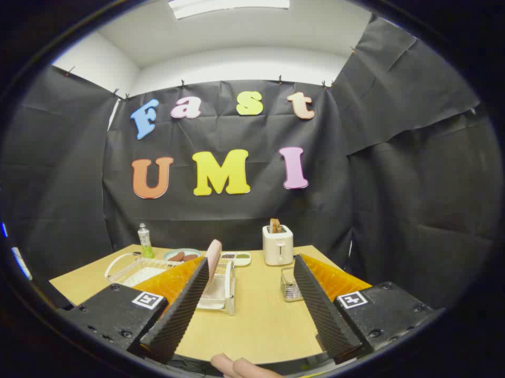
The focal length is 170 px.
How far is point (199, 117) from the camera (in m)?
1.03
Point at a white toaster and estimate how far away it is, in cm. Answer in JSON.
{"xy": [277, 244], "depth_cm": 67.1}
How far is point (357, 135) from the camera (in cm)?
88.6
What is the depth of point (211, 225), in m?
1.00
